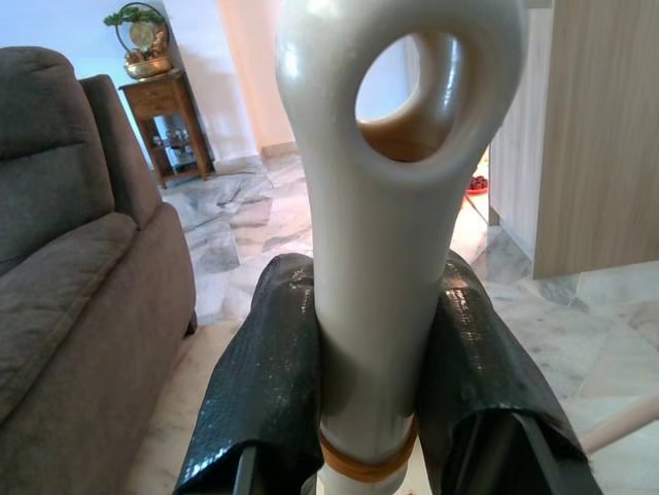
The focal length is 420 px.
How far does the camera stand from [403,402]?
7.6cm

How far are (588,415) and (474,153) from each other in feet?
3.513

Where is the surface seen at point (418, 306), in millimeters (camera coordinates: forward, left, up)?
(64, -13, -9)

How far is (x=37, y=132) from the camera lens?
2.963ft

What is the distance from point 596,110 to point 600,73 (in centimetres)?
9.0

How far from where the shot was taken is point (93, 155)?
96.7 centimetres

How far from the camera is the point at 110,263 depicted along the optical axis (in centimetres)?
90.2

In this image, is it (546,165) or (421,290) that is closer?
(421,290)

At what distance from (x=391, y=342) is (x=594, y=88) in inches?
48.34

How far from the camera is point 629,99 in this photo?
1.056 meters

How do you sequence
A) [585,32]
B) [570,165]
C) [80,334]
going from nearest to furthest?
[80,334] → [585,32] → [570,165]

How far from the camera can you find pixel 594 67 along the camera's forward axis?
3.325 feet

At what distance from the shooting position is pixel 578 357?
104.3cm

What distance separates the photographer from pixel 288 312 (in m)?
0.067

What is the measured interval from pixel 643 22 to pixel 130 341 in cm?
136.1

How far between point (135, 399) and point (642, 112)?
4.596ft

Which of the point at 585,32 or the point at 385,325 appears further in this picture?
the point at 585,32

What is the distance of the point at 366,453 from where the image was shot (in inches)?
3.30

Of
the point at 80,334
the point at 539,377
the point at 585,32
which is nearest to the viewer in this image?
the point at 539,377

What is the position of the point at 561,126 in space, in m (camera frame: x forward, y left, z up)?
(1.084, -0.586, 0.307)

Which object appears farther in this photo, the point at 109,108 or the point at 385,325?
the point at 109,108

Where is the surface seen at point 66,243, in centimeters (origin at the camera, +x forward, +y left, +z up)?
(89.0, 57.0, 0.3)

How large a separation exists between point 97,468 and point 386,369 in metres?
0.944
